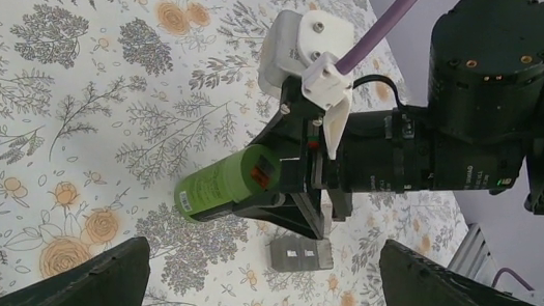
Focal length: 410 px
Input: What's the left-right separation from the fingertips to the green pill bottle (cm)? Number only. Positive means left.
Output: +5
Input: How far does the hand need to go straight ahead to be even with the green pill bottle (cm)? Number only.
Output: 15
